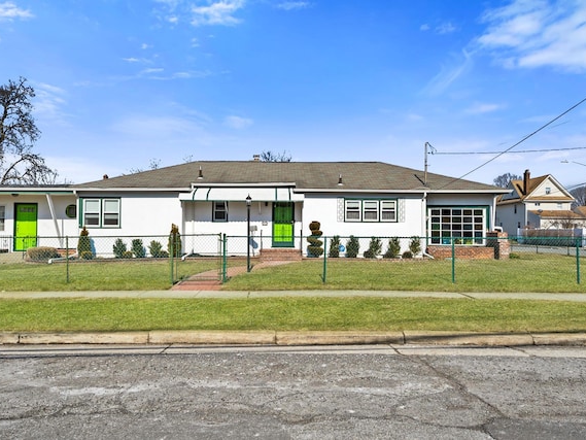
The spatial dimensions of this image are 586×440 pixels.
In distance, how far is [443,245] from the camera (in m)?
19.3

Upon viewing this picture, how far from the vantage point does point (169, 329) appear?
6.87 metres

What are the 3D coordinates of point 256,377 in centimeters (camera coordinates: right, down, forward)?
(-41, 179, 480)

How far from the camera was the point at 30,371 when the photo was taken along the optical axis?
5036 mm

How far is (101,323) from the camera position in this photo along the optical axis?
23.7 ft

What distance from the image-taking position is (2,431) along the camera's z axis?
3416 millimetres

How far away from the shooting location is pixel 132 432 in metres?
3.40

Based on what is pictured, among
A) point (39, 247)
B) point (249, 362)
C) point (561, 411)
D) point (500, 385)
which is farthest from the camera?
point (39, 247)

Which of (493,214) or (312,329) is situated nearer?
(312,329)

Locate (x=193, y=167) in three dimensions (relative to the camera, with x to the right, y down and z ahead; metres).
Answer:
(-5.43, -2.85, 22.93)

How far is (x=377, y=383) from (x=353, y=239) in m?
14.1

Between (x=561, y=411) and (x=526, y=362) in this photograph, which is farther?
(x=526, y=362)

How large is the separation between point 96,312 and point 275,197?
1108 centimetres

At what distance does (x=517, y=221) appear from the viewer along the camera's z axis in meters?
53.4

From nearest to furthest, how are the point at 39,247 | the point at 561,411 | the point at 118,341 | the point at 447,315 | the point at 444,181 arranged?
the point at 561,411, the point at 118,341, the point at 447,315, the point at 39,247, the point at 444,181

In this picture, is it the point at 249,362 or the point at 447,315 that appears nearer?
the point at 249,362

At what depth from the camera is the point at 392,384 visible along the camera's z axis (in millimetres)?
4570

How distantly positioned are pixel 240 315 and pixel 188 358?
2122 mm

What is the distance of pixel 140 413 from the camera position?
377 centimetres

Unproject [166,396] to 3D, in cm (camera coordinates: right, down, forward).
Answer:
(-126, 176, 420)

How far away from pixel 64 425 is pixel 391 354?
13.2ft

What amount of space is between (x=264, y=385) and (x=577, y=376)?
360 centimetres

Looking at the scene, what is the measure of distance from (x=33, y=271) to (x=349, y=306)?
425 inches
